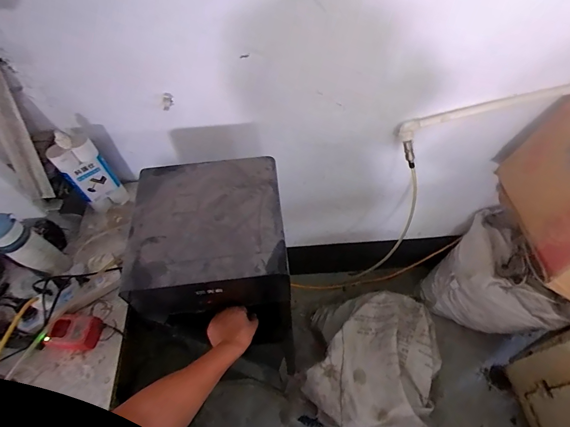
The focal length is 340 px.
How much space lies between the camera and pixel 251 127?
0.906 meters

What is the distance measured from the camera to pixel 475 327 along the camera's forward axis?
53.24 inches

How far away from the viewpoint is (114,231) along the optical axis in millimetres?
931

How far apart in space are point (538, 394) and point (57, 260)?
1.521 metres

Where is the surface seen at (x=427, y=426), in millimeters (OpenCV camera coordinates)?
(500, 745, 1200)

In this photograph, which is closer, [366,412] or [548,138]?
[548,138]

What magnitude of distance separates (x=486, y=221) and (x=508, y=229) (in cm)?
7.7

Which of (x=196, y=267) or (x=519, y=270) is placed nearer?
(x=196, y=267)

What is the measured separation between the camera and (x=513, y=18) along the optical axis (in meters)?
0.727

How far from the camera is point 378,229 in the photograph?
1.364 m

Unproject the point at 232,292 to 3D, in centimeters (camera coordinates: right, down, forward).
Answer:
(-10.4, 15.6, 67.9)

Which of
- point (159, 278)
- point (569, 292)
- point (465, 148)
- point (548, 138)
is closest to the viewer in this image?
point (159, 278)

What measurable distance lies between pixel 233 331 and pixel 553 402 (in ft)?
3.617

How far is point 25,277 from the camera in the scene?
851 mm

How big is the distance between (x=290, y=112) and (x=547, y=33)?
0.582 metres

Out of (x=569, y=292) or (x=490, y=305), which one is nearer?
(x=569, y=292)

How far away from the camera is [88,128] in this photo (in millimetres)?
887

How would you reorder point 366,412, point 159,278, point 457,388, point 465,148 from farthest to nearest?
point 457,388
point 366,412
point 465,148
point 159,278

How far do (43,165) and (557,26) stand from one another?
1.188 metres

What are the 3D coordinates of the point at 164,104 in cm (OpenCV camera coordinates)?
(-28.2, -25.6, 80.5)

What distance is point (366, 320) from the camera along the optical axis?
54.57 inches

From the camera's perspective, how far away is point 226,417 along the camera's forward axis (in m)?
1.407

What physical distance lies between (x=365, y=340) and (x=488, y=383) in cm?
56.2
